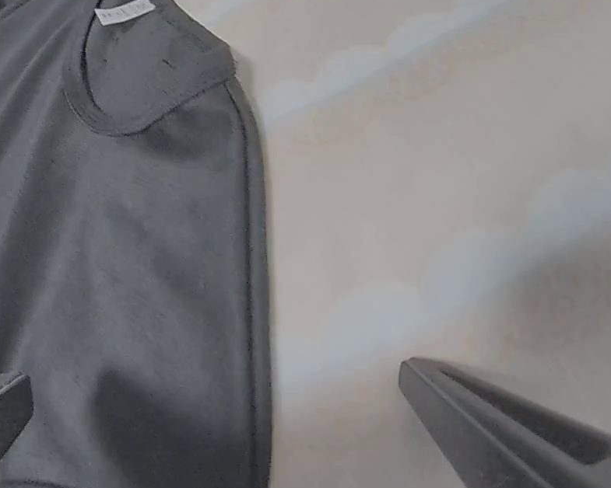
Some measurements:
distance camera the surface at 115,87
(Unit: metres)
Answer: 0.163 metres.
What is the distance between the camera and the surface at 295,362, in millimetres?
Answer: 103 millimetres.
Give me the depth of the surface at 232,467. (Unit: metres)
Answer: 0.094 metres.
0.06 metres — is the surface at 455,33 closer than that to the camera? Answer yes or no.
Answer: No.
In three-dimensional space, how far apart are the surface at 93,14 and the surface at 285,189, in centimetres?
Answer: 17.8 centimetres.
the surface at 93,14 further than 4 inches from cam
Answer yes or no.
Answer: Yes.
